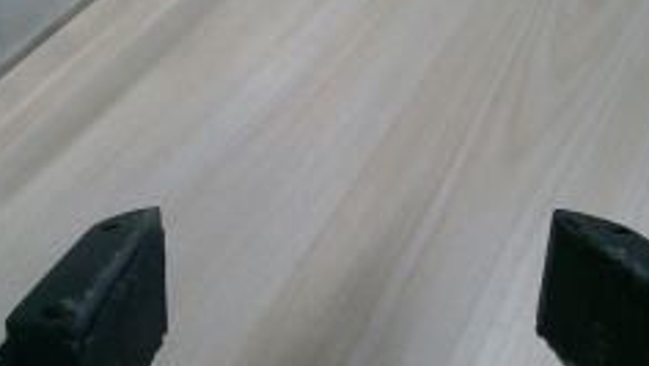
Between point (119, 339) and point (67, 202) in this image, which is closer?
point (119, 339)

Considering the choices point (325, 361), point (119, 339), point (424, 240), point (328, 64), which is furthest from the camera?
point (328, 64)

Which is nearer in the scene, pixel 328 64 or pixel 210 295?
pixel 210 295

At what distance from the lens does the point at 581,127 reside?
7.82 inches

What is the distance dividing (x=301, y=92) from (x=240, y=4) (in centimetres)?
3.9

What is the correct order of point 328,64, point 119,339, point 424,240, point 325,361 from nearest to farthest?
point 119,339, point 325,361, point 424,240, point 328,64

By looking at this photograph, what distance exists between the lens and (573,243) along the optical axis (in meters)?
0.09

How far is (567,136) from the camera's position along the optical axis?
0.642ft

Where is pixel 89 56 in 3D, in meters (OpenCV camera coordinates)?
(-0.070, -0.038, 0.177)

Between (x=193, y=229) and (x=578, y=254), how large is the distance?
0.322 feet

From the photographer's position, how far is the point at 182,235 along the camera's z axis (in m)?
0.15

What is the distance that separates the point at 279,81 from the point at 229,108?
0.062ft

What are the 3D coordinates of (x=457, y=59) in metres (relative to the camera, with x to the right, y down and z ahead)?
(0.044, -0.041, 0.204)

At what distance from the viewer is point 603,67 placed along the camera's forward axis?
0.21 meters

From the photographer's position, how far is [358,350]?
14.9cm

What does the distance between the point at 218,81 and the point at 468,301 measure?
3.81 inches

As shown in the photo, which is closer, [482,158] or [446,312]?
[446,312]

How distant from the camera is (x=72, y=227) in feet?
0.49

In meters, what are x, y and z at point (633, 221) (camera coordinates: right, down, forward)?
(0.093, 0.012, 0.182)

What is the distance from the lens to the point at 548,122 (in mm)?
197

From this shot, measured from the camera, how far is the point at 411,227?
16.9cm

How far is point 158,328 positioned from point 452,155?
0.379 feet

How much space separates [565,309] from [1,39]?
0.495ft
